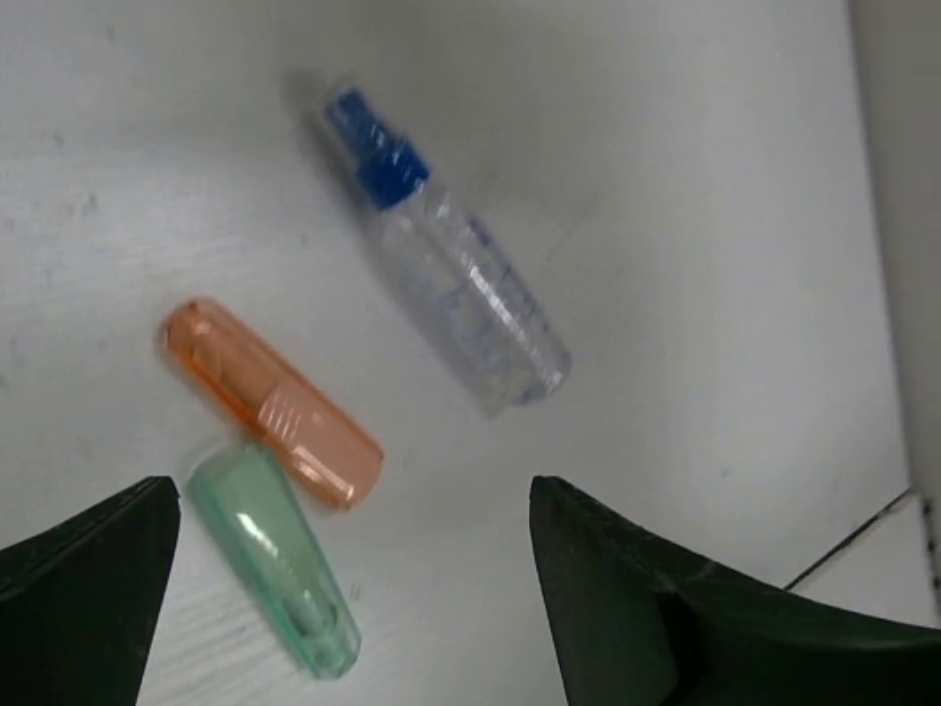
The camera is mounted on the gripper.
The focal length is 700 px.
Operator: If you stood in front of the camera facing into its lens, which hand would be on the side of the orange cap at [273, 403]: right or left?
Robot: right
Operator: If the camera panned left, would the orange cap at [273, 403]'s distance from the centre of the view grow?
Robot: no
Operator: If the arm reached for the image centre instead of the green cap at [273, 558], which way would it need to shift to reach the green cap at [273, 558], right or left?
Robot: left
